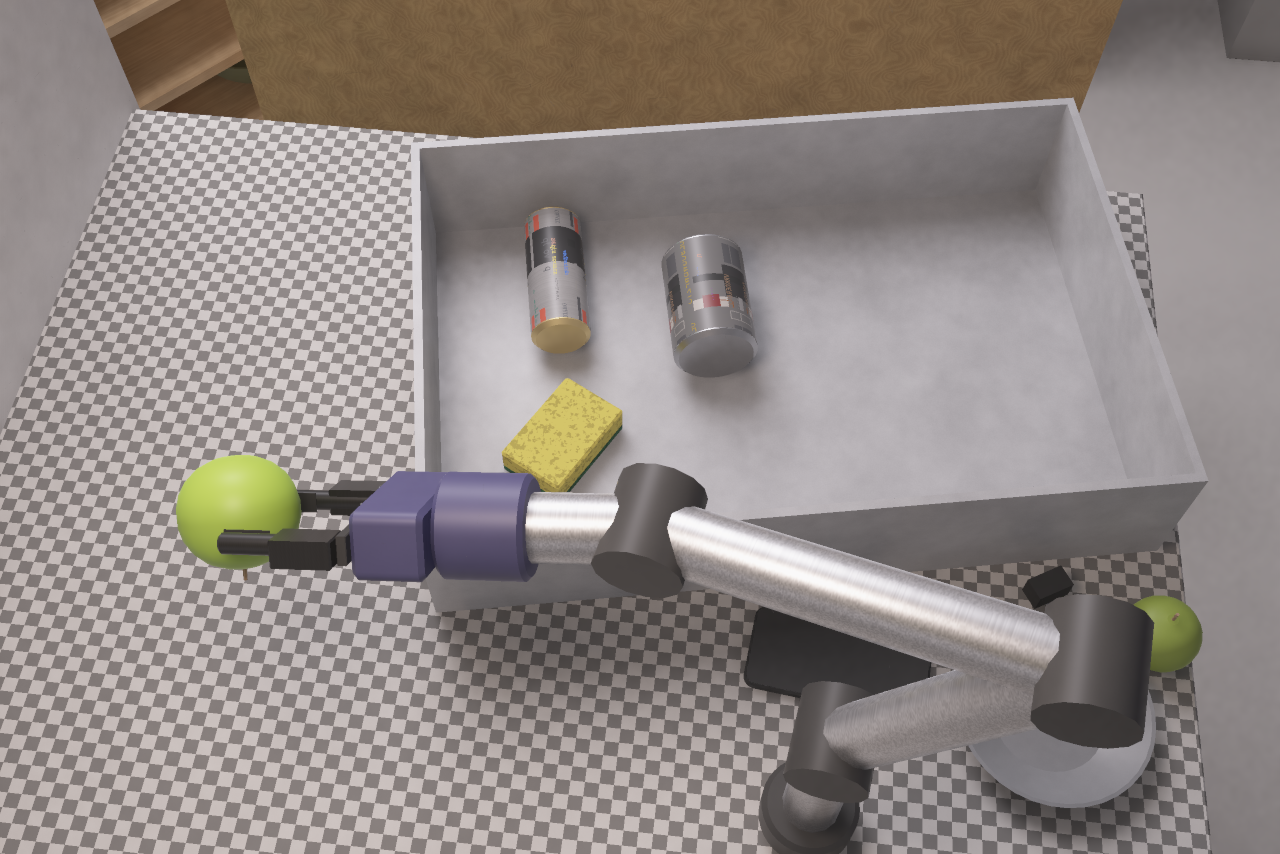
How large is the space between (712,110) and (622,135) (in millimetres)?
546

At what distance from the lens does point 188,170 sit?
4.474 ft

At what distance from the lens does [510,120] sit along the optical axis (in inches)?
70.96

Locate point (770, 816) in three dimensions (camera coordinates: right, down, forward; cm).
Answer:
(9.5, 28.2, 100.0)

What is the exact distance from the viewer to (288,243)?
4.320ft

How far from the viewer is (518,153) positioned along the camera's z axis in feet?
4.06

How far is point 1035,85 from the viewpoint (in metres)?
1.65

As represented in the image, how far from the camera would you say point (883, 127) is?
1.25 metres

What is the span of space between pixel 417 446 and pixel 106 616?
30.0 centimetres

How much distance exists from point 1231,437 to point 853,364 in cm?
105.5

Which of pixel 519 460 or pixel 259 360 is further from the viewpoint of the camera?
pixel 259 360

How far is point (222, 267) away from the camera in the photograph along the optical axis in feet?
4.27

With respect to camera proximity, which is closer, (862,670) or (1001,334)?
(862,670)

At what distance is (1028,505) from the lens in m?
1.05

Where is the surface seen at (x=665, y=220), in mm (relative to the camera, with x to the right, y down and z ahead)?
(25, -199, 1329)

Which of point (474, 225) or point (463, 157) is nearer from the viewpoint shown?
point (463, 157)

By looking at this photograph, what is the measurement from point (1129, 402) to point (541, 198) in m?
0.56

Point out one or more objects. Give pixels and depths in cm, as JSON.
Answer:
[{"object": "can", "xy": [708, 306], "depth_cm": 118.6}, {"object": "block", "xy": [1047, 587], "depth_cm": 111.2}]
